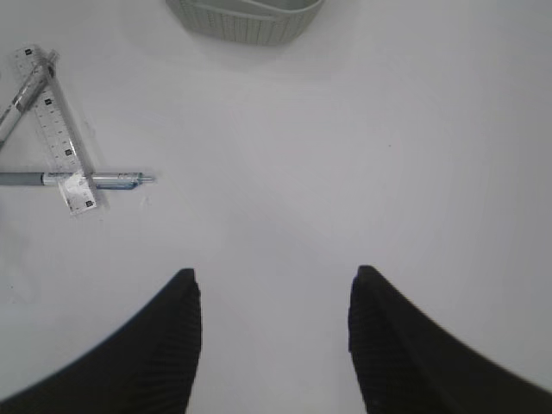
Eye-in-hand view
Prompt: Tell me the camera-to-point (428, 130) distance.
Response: 16.7 inches

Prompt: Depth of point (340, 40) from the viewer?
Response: 16.8 inches

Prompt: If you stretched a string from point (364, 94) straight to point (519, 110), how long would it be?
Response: 6.4 inches

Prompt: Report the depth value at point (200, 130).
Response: 15.9 inches

